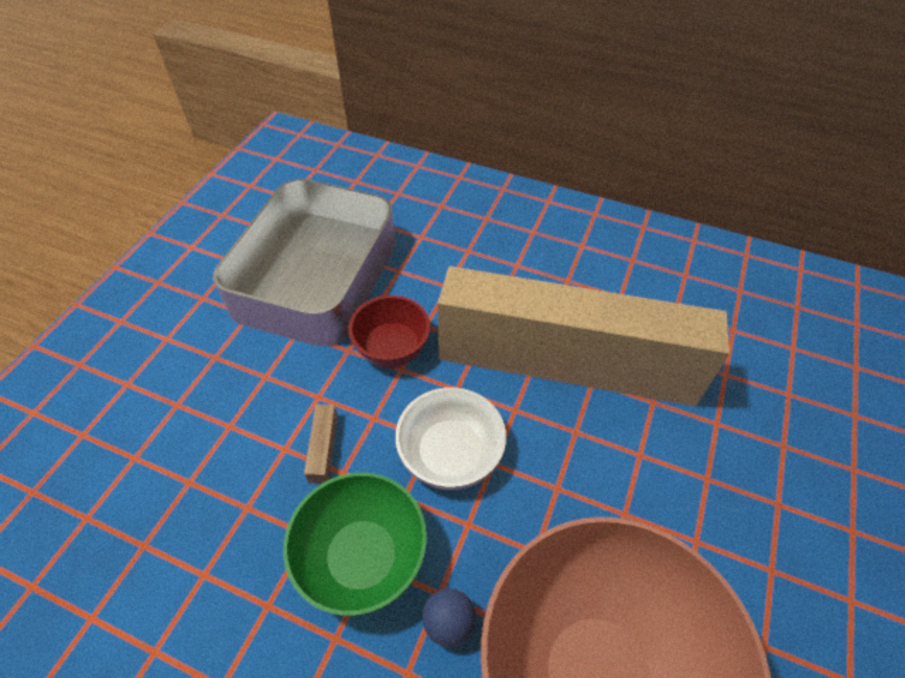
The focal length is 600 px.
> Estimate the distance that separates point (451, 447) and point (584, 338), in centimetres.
15.4 centimetres
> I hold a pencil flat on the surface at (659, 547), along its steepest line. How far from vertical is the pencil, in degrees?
7 degrees
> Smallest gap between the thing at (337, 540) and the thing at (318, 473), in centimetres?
2.4 centimetres
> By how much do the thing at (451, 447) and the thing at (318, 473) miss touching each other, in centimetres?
5.9 centimetres
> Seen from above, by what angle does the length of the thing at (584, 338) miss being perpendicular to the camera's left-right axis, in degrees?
78 degrees
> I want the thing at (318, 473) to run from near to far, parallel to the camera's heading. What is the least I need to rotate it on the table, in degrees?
0 degrees
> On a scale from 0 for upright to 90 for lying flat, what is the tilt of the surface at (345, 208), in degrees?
0 degrees
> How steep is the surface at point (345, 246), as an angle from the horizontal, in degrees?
0 degrees
